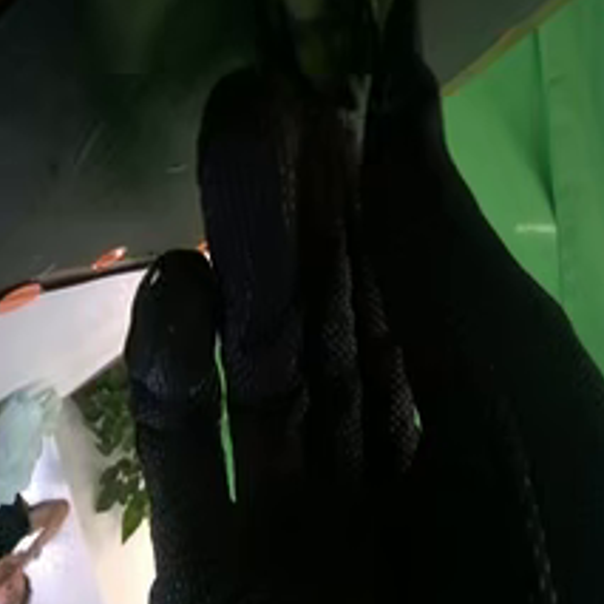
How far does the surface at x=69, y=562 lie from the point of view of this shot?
Roughly 235 centimeters.
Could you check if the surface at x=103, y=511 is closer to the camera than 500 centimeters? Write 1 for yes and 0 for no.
1
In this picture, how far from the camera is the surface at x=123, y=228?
Roughly 12 centimeters.
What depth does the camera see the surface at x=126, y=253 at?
Roughly 15 centimeters.
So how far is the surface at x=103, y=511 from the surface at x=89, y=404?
Roughly 49 centimeters.
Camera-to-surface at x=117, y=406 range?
Roughly 260 centimeters.
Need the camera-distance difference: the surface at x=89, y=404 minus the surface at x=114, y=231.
Roughly 244 centimeters.
